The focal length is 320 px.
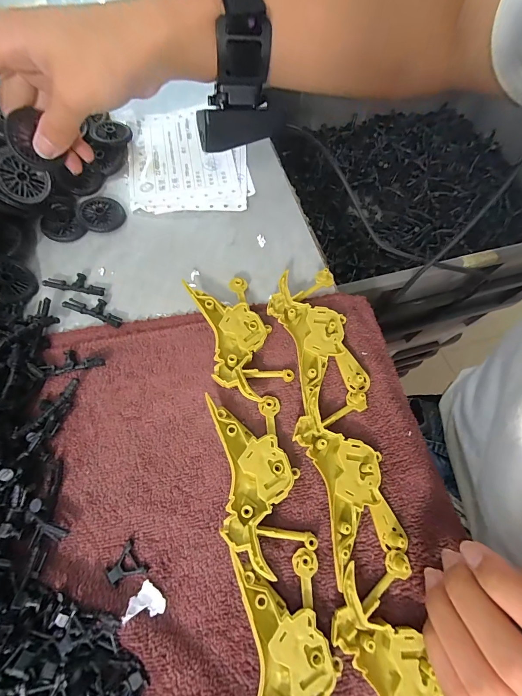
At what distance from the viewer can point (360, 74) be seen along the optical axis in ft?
0.799

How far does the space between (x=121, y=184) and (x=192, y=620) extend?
347 millimetres

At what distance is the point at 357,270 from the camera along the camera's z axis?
41.7cm

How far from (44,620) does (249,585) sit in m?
0.107

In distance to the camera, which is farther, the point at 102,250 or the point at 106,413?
the point at 102,250

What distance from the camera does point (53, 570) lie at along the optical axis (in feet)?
0.565

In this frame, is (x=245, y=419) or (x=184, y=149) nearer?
(x=245, y=419)

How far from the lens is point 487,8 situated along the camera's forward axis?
0.710 feet

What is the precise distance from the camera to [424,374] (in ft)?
3.869

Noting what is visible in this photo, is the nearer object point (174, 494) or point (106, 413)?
point (174, 494)

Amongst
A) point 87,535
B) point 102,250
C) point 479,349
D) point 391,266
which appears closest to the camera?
point 87,535

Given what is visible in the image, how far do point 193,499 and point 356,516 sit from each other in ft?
0.318

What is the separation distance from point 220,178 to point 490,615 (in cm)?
35.1

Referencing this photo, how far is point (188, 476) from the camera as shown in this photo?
19.9 cm

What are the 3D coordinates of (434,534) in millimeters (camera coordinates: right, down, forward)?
(103, 111, 189)

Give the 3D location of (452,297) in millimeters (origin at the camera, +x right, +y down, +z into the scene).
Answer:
(263, -69, 451)

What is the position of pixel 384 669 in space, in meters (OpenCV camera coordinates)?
(0.063, 0.163, 0.158)

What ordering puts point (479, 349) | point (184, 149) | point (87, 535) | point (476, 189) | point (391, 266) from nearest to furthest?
point (87, 535) < point (184, 149) < point (391, 266) < point (476, 189) < point (479, 349)

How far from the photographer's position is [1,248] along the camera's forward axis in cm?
25.2

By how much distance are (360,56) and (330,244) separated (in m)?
0.215

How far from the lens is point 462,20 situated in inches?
8.74

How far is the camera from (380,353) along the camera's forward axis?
0.242 meters

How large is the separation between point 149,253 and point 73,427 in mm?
151
